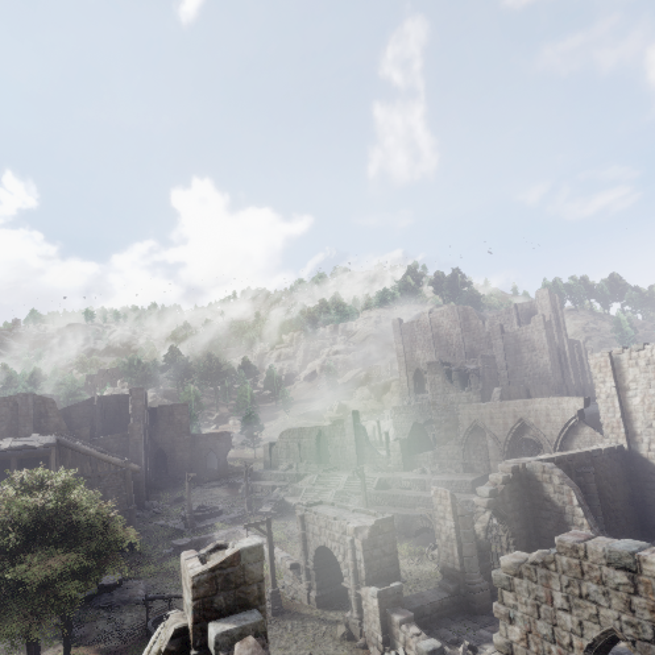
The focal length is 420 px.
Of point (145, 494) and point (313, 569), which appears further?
point (145, 494)

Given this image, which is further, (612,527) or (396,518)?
(396,518)

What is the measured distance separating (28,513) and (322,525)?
13.3 metres

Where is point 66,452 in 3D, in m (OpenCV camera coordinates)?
(-19.77, 9.61, 29.82)

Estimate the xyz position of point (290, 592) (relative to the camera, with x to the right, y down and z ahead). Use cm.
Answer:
(-215, 1536, 2310)

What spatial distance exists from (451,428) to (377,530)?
106 ft

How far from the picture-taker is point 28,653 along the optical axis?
45.4ft

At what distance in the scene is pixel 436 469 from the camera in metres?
38.6

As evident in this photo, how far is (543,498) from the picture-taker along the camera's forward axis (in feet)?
72.7

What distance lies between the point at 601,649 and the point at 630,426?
21986 mm

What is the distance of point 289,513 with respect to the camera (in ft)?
127

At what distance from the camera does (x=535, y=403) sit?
33.3 m

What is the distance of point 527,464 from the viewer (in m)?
23.0

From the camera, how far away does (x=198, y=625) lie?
6.42m

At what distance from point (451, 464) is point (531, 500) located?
16.0 m

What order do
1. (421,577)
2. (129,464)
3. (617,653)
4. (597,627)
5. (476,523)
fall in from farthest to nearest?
1. (129,464)
2. (421,577)
3. (476,523)
4. (617,653)
5. (597,627)

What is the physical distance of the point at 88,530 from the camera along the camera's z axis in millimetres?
15447

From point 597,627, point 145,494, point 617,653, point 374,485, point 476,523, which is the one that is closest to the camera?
point 597,627

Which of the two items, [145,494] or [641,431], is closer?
[641,431]

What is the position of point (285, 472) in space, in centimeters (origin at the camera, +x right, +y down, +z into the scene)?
(-500, 1711, 4759)

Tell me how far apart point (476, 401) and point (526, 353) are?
37.1 ft

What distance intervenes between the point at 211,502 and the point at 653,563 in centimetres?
4179

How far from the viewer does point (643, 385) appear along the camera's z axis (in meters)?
27.6
